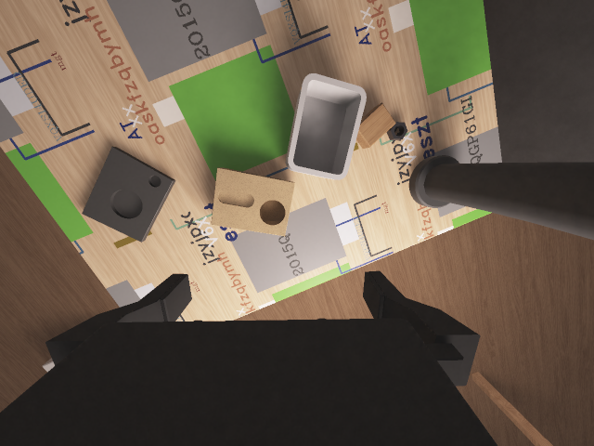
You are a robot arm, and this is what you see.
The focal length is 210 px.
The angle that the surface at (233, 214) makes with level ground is 0°.
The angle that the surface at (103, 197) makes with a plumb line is 90°.
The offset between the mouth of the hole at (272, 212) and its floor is 3 cm.
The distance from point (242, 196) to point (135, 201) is 17 cm.
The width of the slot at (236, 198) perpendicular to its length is 2 cm.
